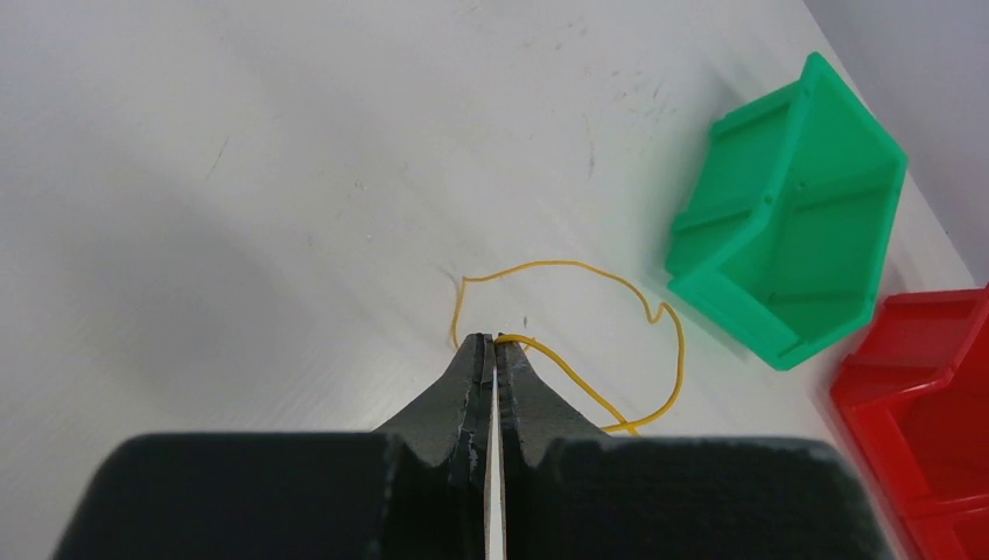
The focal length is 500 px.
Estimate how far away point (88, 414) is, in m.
0.215
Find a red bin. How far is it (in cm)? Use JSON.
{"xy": [911, 384], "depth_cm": 36.6}
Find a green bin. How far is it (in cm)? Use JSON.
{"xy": [784, 222], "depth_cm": 41.1}
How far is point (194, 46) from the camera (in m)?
0.252
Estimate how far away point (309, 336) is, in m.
0.257
